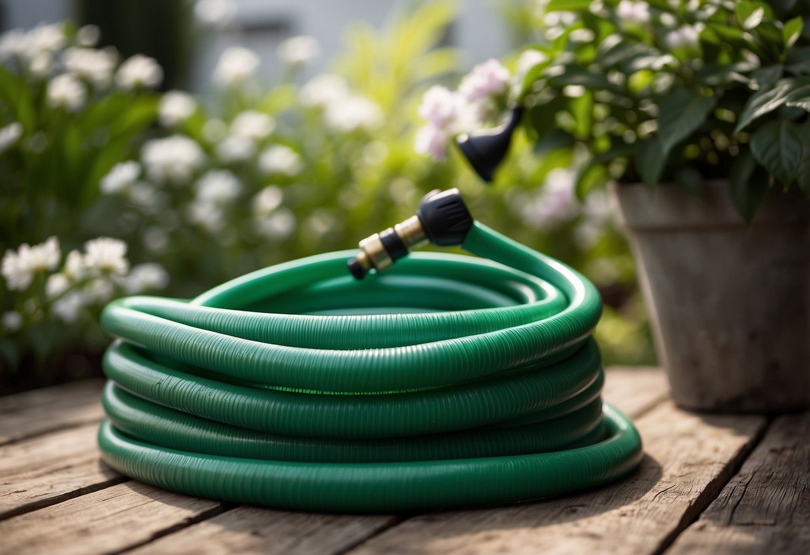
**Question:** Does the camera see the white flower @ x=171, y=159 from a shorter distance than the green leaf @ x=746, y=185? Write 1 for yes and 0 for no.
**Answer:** 0

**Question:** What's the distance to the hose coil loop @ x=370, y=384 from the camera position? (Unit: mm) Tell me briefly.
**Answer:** The hose coil loop @ x=370, y=384 is at a depth of 780 millimetres.

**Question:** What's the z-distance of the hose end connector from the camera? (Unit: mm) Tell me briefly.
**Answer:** Looking through the camera, the hose end connector is about 892 millimetres away.

